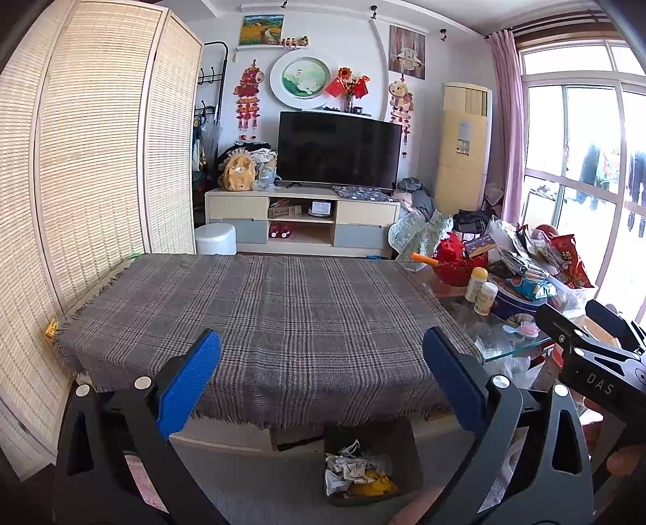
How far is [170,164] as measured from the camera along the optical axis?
0.971 m

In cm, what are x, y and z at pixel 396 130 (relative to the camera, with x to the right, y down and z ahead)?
(65.1, -117.3, 195.9)

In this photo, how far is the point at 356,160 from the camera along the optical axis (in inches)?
80.45

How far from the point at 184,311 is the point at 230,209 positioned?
136.2 cm

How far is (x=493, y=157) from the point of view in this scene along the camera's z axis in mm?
1766

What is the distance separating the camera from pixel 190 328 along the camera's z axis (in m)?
0.452

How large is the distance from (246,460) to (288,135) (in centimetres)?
215.2

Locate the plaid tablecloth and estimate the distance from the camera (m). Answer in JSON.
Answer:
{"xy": [262, 307], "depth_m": 0.559}

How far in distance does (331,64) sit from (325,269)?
6.825 feet

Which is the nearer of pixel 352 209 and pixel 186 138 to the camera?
pixel 186 138

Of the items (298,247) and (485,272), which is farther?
(298,247)

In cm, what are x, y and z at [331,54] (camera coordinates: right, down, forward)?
(7.1, -192.2, 173.7)

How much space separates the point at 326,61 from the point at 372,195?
4.511 feet

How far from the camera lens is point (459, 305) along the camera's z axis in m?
0.627

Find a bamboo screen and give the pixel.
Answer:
(93, 162)

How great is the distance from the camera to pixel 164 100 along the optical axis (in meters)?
0.769

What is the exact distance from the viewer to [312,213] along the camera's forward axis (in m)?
1.895

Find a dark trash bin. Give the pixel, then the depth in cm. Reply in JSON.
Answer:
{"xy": [407, 440], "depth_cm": 40.9}

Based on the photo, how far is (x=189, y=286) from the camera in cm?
60.3

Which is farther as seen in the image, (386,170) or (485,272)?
(386,170)
